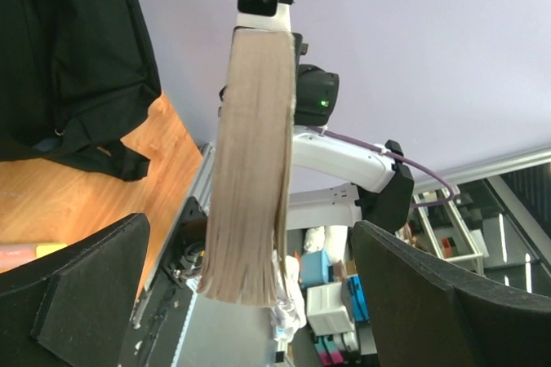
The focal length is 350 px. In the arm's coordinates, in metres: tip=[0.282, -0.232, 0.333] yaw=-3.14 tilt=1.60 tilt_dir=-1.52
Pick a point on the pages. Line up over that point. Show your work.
Pages: at (253, 163)
Spot straight below the gripper: (227, 225)
Error right in the picture: about -0.015 m (as if seen from straight overhead; perspective puts the point's pixel right of the landing spot)
Error up in the picture: about 0.016 m
Picture right, in the arm's axes = (cos(yaw), sin(yaw)) = (cos(-3.14), sin(-3.14)) = (-1.000, -0.002)
Picture up, in the arm's axes = (-sin(yaw), cos(yaw)) = (0.002, -1.000)
Move = error right * picture right + error up * picture up = -0.015 * (-1.000, -0.002) + 0.016 * (0.002, -1.000) = (0.015, -0.016) m
Goal = tip + move = (0.282, -0.232) + (0.015, -0.016) = (0.297, -0.248) m
Distance to move = sqrt(0.015^2 + (-0.016)^2) = 0.022 m
Lined up before the move (within 0.02 m)? 0.022 >= 0.02, so no
